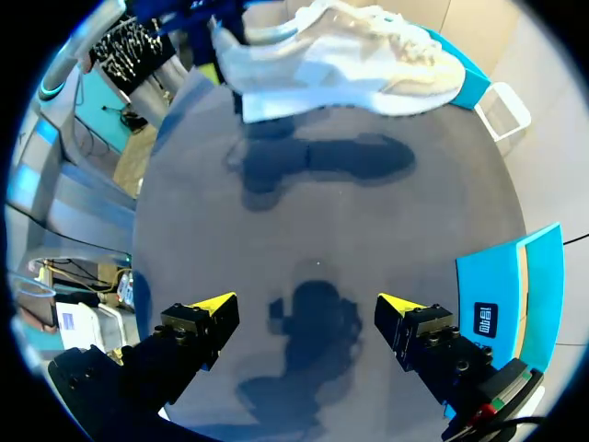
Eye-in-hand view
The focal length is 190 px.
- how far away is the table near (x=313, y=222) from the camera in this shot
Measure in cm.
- Approximately 29.2cm.
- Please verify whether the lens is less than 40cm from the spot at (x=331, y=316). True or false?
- True.
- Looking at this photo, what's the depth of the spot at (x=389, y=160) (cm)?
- 31.4cm or so.
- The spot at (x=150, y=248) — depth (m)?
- Roughly 0.293m from the viewpoint.
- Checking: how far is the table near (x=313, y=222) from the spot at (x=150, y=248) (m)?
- ~0.327m
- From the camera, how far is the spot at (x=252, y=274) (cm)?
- Estimated at 27.7cm.
